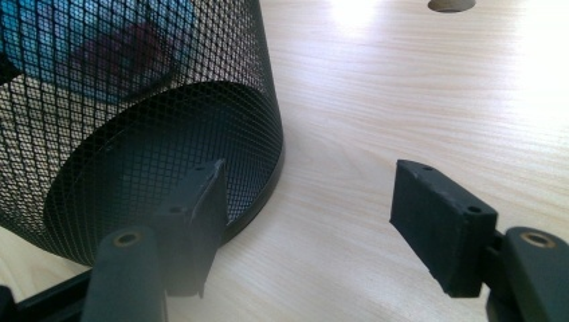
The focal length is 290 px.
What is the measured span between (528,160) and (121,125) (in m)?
0.241

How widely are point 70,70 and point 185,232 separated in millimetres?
95

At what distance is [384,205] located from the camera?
0.187 meters

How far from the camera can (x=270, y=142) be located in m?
0.200

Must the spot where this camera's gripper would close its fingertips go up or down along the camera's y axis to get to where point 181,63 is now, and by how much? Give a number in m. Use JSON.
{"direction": "up", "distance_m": 0.052}

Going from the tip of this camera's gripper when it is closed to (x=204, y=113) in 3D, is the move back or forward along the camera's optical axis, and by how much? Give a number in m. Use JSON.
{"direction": "forward", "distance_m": 0.041}

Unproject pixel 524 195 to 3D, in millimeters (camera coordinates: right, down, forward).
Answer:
(144, 21, 174)

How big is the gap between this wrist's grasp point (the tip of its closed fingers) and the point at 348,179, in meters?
0.101

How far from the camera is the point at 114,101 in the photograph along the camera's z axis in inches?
5.07

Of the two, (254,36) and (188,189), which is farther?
(254,36)

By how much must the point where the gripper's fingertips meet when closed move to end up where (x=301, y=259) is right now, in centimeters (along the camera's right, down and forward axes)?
(0.2, 5.3, 6.2)

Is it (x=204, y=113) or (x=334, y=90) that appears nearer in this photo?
(x=204, y=113)

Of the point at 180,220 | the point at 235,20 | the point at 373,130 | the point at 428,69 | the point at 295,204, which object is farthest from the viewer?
the point at 428,69

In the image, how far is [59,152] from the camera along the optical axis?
0.431ft

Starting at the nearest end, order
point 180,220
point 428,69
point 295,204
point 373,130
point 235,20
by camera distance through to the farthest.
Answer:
point 180,220, point 235,20, point 295,204, point 373,130, point 428,69

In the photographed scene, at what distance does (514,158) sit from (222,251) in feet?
0.661

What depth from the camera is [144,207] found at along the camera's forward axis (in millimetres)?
152

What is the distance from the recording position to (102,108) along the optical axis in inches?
5.06

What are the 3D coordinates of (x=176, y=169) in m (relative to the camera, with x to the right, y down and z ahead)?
(-0.056, 0.005, 0.153)

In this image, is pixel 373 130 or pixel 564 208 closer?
pixel 564 208

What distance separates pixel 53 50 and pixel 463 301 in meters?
0.214

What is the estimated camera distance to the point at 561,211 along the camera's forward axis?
164mm

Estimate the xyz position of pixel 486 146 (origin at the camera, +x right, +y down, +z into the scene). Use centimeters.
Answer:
(14.1, -1.0, 20.2)

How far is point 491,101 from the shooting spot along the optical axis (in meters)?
0.228

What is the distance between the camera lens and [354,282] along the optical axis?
16.1 cm

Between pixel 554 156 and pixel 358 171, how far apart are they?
0.405 feet

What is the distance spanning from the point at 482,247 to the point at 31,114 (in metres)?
0.166
